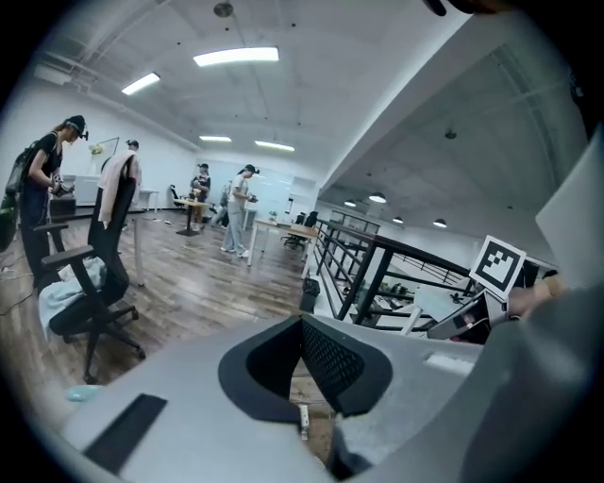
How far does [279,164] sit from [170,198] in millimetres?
4492

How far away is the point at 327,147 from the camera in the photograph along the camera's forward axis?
14.882 ft

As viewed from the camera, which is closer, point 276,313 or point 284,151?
point 276,313

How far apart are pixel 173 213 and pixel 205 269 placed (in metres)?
4.37

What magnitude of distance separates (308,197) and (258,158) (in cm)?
247.0

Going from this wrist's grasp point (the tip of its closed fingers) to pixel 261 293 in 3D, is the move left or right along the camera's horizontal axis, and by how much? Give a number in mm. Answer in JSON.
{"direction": "left", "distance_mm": 467}

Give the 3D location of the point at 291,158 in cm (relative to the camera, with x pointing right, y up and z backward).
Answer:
(-34.8, 315.4, -480.8)

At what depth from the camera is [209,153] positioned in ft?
15.23

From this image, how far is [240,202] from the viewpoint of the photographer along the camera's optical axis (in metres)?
2.29

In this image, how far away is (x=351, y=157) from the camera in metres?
2.12

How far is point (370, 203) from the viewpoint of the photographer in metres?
6.83

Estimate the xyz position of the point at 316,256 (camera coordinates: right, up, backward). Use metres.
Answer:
(0.334, -0.270, -2.948)

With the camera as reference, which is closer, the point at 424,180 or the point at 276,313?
the point at 276,313

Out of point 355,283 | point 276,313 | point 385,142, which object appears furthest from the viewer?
point 385,142

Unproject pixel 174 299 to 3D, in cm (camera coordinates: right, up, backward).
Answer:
(-117.9, -52.7, -102.3)

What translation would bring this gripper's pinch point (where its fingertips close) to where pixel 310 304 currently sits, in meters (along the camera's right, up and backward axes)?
(0.105, -0.612, -1.369)

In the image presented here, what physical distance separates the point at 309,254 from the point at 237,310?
51.68 inches

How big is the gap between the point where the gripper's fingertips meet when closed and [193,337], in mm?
1212

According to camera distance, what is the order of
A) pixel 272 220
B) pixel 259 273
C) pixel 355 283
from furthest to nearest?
1. pixel 272 220
2. pixel 259 273
3. pixel 355 283

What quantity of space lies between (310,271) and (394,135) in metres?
3.64

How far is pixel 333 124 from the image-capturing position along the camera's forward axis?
325.8 centimetres

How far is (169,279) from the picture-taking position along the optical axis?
1.24m

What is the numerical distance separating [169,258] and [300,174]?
475.1 cm

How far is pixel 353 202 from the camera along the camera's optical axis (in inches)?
263.78

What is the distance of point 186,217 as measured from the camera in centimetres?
411.4

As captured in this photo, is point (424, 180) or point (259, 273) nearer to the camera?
point (259, 273)

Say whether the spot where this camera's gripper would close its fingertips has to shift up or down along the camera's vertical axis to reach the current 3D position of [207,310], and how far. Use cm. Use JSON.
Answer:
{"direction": "down", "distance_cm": 55.5}
